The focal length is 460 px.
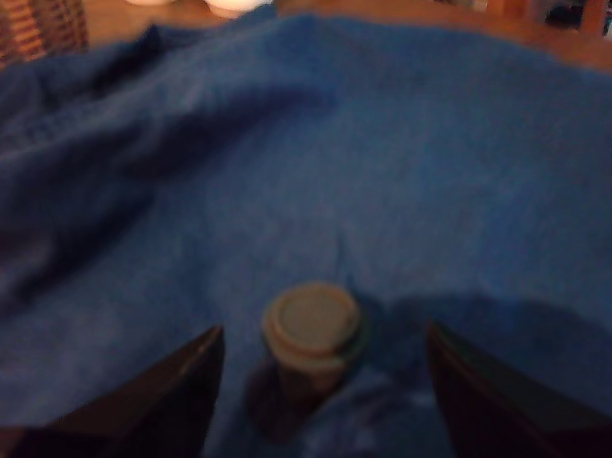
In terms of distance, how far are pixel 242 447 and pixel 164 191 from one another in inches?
5.76

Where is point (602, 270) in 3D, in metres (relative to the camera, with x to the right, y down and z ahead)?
(0.143, 0.020, 0.222)

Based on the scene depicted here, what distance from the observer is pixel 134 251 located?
0.738 feet

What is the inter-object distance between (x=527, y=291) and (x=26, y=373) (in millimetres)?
213

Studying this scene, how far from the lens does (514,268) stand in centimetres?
21.9

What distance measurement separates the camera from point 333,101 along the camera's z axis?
335 mm

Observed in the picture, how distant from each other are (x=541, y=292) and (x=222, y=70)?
21.5 centimetres

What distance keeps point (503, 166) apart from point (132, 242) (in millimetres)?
219

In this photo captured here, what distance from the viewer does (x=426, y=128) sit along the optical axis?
31.6 cm

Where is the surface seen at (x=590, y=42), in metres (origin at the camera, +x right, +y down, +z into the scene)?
(0.290, -0.192, 0.474)

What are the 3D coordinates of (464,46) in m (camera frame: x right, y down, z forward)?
(0.125, -0.144, 0.366)

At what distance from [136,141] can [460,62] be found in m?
0.255

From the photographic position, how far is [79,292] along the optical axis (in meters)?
0.205

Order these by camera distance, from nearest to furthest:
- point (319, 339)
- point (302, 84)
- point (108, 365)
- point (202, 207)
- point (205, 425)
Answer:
point (205, 425), point (319, 339), point (108, 365), point (202, 207), point (302, 84)

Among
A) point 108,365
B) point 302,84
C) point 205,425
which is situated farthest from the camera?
point 302,84

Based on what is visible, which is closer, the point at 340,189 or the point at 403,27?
the point at 340,189

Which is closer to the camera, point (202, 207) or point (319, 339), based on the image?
point (319, 339)

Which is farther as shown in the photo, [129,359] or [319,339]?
[129,359]

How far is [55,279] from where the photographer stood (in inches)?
8.12

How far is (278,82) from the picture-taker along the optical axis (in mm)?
297

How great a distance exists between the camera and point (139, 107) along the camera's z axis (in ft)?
0.800

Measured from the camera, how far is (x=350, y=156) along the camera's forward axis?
0.294 m

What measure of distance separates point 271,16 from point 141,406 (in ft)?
1.328
